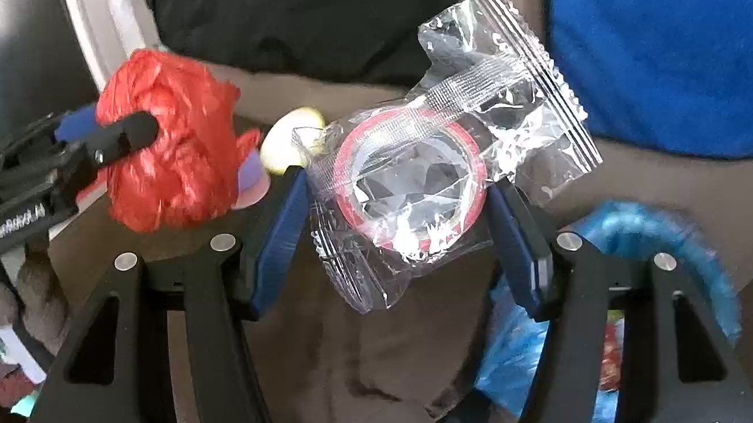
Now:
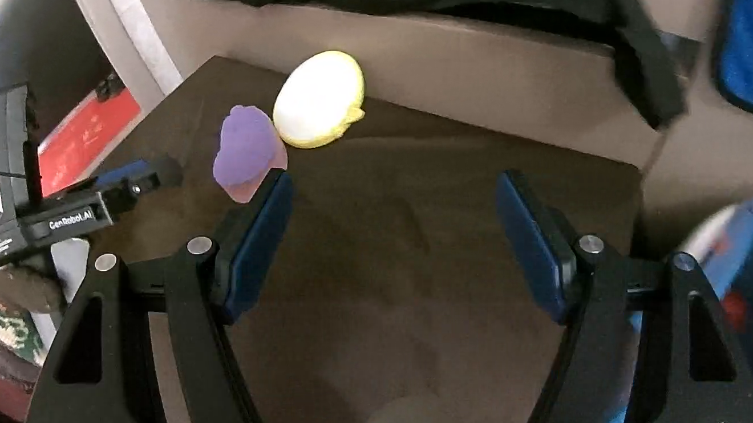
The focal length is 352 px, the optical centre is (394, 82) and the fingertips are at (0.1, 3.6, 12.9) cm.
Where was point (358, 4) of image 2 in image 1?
[320, 74]
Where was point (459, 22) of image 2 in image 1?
[382, 87]
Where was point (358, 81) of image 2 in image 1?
[321, 129]
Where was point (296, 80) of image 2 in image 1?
[279, 128]
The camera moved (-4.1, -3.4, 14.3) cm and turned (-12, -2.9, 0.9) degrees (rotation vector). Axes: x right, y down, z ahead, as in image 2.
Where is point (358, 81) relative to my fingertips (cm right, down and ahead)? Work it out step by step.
Same point in image 1: (321, 129)
Lens distortion: small
Without the rotation = (321, 129) rotated by (12, 2.9, -0.9) degrees = (340, 56)
Shift in y = 56 - 81 = -25 px
Pixels from centre = 56 - 82 = -26 px
Depth = (focal length × move down - pixels from centre × move ahead) / shift = (352 × (-3.4) - (-26) × 14.3) / (-25) = (-1196.8 - (-371.8)) / (-25) = -825 / (-25) = 33.0 cm
Right of the camera = (x - centre x) × depth / focal length = (358 - 394) × 33.0 / 352 = -3.4 cm
Down from the camera = (y - centre y) × depth / focal length = (81 - 82) × 33.0 / 352 = -0.1 cm
Offset = (right, down, depth) - fingertips = (-3.4, -0.1, 33.0) - (0.1, 3.6, 12.9) = (-3.5, -3.7, 20.1) cm
If I closed now, would that point be between the fingertips? no
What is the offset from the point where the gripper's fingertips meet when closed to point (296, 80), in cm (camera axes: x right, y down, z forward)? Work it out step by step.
Same point in image 1: (279, 128)
Lens distortion: too large to triangulate
Depth ≈ 36.6 cm
Right of the camera ≈ -10.4 cm
Down from the camera ≈ -0.2 cm
Offset = (right, down, depth) - fingertips = (-10.4, -0.2, 36.6) - (0.1, 3.6, 12.9) = (-10.5, -3.8, 23.7) cm
If I closed now, would that point be between the fingertips? no
